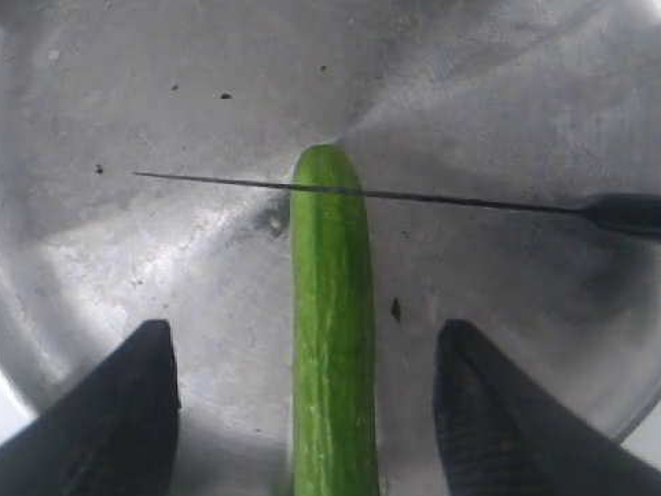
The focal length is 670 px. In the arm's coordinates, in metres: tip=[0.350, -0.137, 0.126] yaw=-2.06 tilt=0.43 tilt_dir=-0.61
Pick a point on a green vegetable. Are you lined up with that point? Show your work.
Green vegetable: at (335, 452)
Spot straight below the gripper: (289, 315)
Error right in the image ≈ 0.012 m
Error up in the image ≈ -0.035 m
Image right, in the arm's axes = (cos(yaw), sin(yaw)) = (cos(-2.06), sin(-2.06)) = (-0.470, -0.883)
Image up, in the arm's axes = (-sin(yaw), cos(yaw)) = (0.883, -0.470)
Move = error right × image right + error up × image up = 0.012 × (-0.470, -0.883) + (-0.035) × (0.883, -0.470) = (-0.037, 0.006) m
New position = tip + move = (0.350, -0.137) + (-0.037, 0.006) = (0.313, -0.131) m
Distance to move = √((-0.037)² + 0.006²) = 0.037 m
Lined up (within 0.02 m)? 0.037 ≥ 0.02, so no
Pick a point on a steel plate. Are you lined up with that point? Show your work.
Steel plate: at (516, 47)
Spot straight below the gripper: (289, 315)
Error right in the image ≈ 0.078 m
Error up in the image ≈ 0.088 m
Image right, in the arm's axes = (cos(yaw), sin(yaw)) = (cos(-2.06), sin(-2.06)) = (-0.470, -0.883)
Image up, in the arm's axes = (-sin(yaw), cos(yaw)) = (0.883, -0.470)
Move = error right × image right + error up × image up = 0.078 × (-0.470, -0.883) + 0.088 × (0.883, -0.470) = (0.041, -0.110) m
New position = tip + move = (0.350, -0.137) + (0.041, -0.110) = (0.391, -0.247) m
Distance to move = √(0.041² + (-0.110)²) = 0.117 m
Lined up (within 0.02 m)? 0.117 ≥ 0.02, so no
